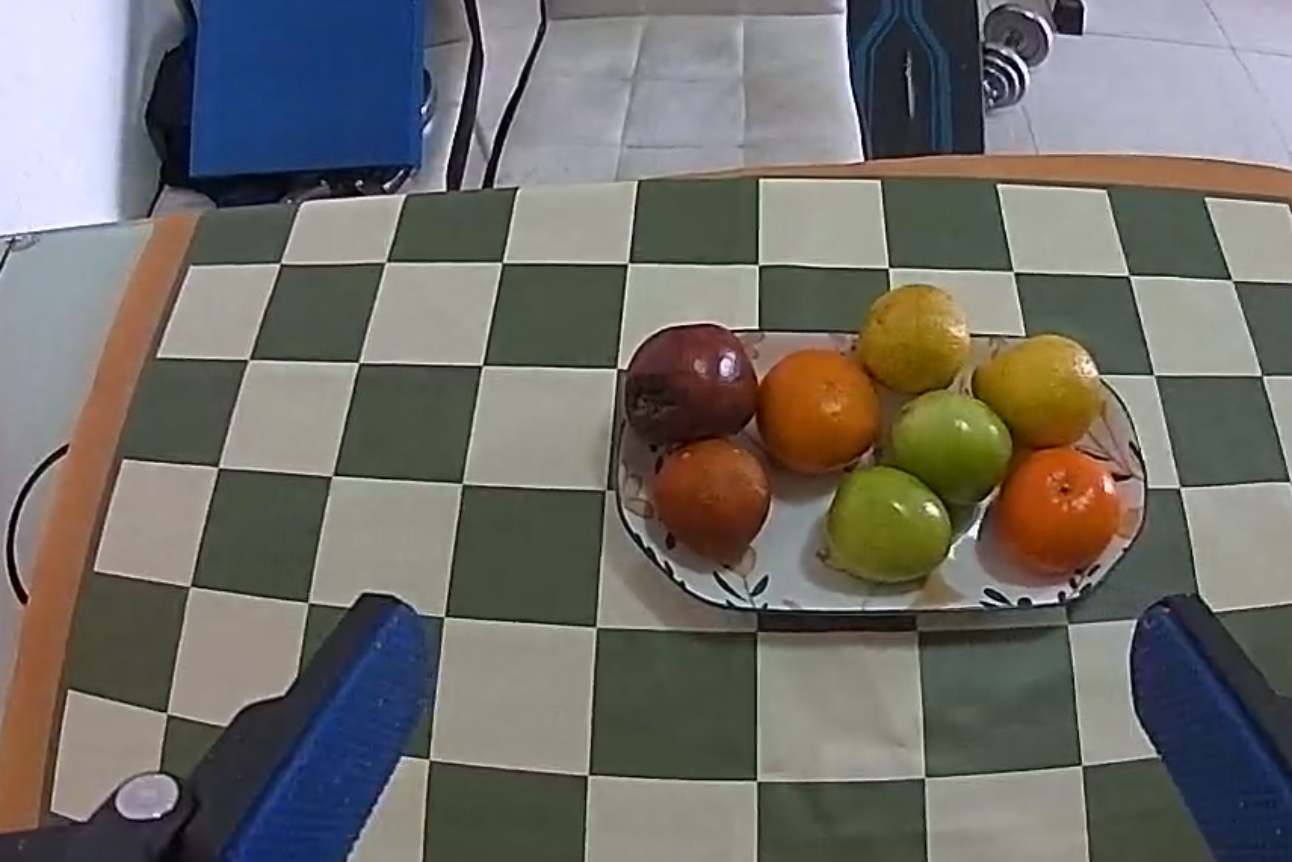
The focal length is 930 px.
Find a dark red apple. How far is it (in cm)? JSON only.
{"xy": [688, 378], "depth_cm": 43.3}
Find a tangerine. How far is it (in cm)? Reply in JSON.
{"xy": [813, 398], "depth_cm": 45.3}
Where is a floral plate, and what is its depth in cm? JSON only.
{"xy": [780, 576], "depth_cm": 44.9}
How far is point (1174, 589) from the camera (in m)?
0.458
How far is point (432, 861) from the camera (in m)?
0.369
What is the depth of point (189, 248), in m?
0.563
